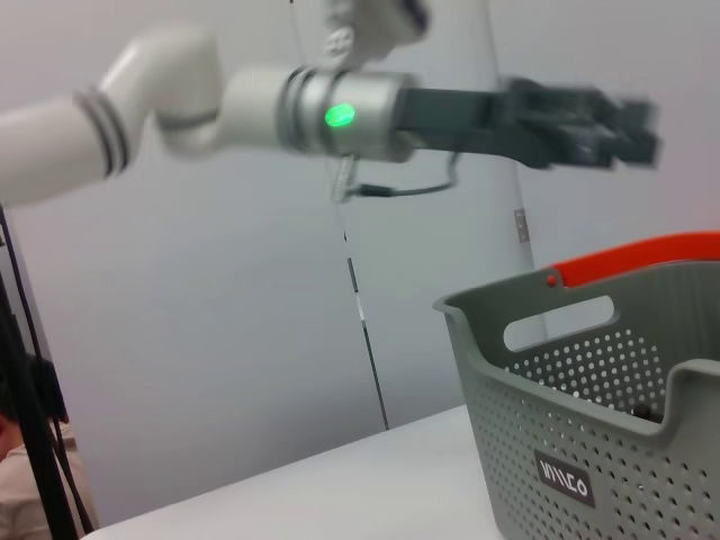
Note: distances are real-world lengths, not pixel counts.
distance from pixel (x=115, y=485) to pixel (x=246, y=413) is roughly 0.199 meters
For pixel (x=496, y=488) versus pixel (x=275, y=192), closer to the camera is pixel (x=496, y=488).
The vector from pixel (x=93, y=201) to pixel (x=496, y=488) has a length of 0.641 meters.
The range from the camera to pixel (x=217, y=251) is 0.920 meters.
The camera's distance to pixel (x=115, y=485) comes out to 0.933 meters.
